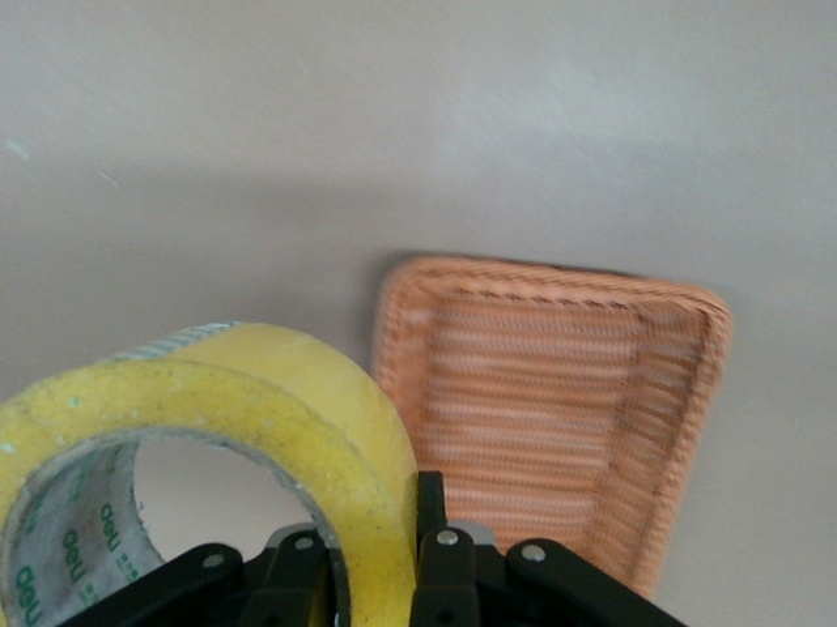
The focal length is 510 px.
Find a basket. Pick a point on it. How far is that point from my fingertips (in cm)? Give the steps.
Where the fingertips would meet: pixel (388, 499), depth ≈ 16.4 cm
Basket: pixel (553, 388), depth ≈ 42.7 cm
Ahead = object depth - fingertip depth = 42.7 - 16.4 = 26.3 cm
Right of the fingertips ≈ 12.2 cm
Down from the fingertips ≈ 0.2 cm
Distance = sqrt(ahead^2 + right^2 + down^2) = sqrt(26.3^2 + 12.2^2 + 0.2^2) = 29.0 cm
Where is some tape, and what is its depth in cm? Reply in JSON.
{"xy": [263, 391], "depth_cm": 10.2}
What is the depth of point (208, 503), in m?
0.467
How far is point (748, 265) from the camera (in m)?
0.396
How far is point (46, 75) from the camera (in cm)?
36.4
